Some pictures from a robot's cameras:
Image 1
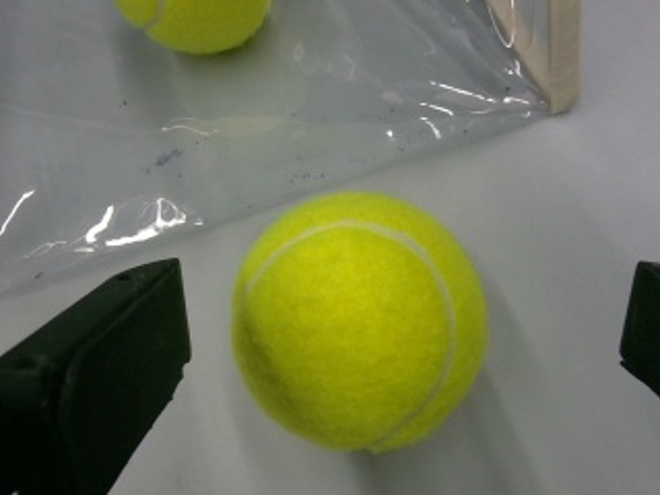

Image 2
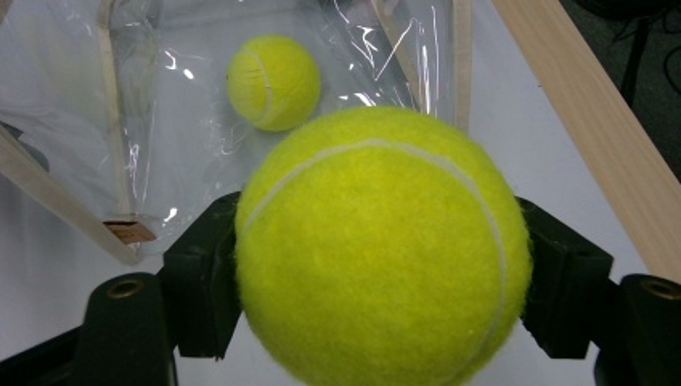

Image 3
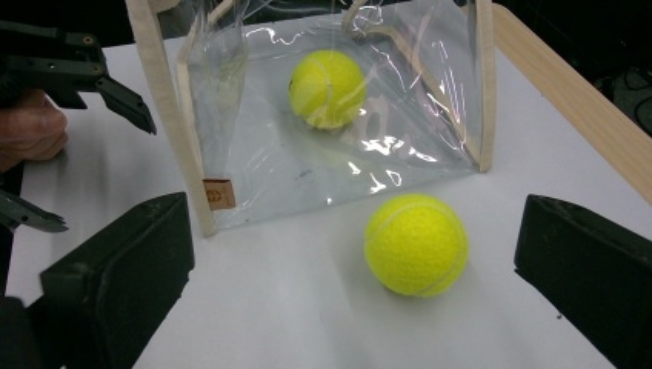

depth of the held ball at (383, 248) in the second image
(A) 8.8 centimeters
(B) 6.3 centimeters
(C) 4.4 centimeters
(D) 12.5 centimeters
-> (B) 6.3 centimeters
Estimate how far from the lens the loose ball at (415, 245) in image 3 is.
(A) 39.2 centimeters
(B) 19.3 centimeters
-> (B) 19.3 centimeters
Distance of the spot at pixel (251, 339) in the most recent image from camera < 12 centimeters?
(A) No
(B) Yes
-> (A) No
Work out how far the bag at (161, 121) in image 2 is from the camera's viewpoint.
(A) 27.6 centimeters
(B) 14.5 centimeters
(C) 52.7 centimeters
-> (A) 27.6 centimeters
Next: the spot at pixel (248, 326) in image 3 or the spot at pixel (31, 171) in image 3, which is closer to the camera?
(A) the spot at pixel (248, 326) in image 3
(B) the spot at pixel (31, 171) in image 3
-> (A) the spot at pixel (248, 326) in image 3
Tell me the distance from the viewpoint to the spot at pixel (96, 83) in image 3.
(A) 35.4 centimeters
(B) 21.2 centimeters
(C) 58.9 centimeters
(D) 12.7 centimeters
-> (B) 21.2 centimeters
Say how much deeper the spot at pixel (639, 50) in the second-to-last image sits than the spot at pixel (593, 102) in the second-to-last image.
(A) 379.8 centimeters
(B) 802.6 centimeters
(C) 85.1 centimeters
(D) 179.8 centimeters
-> (C) 85.1 centimeters
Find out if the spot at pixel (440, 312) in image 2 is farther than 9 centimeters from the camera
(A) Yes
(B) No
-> (B) No
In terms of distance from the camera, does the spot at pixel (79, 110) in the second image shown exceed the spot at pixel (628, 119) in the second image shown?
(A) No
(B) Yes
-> (A) No
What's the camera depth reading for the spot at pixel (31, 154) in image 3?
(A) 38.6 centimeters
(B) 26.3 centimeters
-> (B) 26.3 centimeters
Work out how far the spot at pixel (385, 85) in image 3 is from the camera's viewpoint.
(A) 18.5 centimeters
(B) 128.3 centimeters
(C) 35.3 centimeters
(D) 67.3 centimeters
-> (C) 35.3 centimeters
